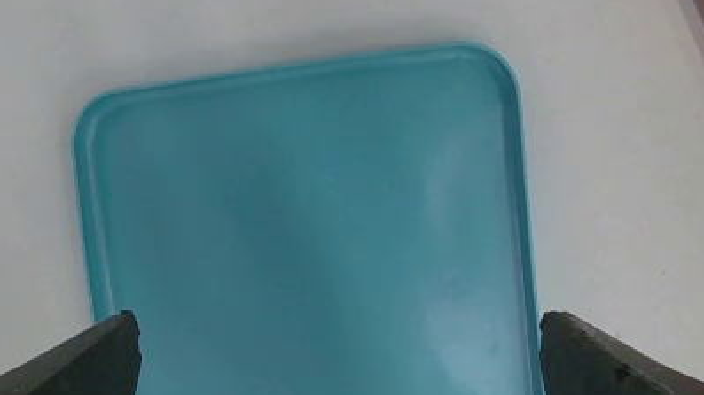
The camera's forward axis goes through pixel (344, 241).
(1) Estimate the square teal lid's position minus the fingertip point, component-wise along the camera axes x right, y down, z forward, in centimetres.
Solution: -1.3, -2.0, 14.2
